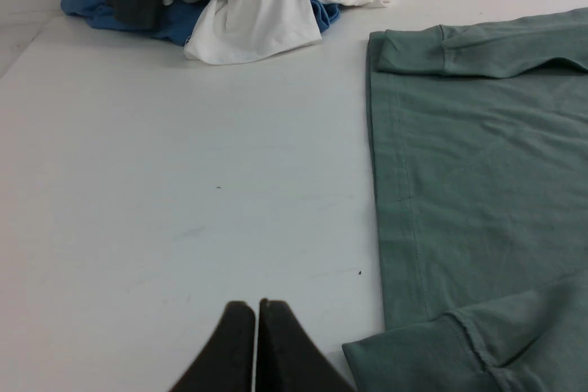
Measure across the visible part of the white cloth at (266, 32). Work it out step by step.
Physical span ~ 13.4 cm
Opposite edges: (193, 32), (319, 32)
Apparent span = 319 - 193 = 126 px
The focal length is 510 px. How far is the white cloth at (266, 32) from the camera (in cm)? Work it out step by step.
Depth = focal length * physical span / apparent span = 510 * 13.4 / 126 = 54.2 cm
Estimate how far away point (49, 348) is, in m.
0.279
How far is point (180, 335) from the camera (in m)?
0.275
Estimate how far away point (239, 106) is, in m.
0.466
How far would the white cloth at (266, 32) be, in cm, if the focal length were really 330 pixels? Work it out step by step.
Depth = focal length * physical span / apparent span = 330 * 13.4 / 126 = 35.1 cm
